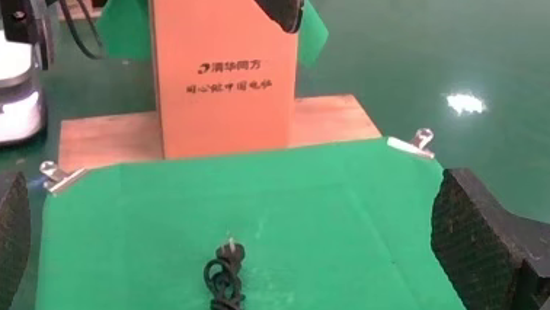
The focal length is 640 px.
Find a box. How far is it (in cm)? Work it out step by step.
Position in the image: (223, 50)
Opposite edges: (155, 66), (296, 58)
Apparent span = sqrt((296 - 155)^2 + (66 - 58)^2) = 141 px
True span ≈ 19.9 cm
Distance = focal length * true span / apparent span = 640 * 19.9 / 141 = 90.3 cm
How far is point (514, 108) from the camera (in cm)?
108.9
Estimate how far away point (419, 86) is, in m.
1.16
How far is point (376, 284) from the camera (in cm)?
74.3
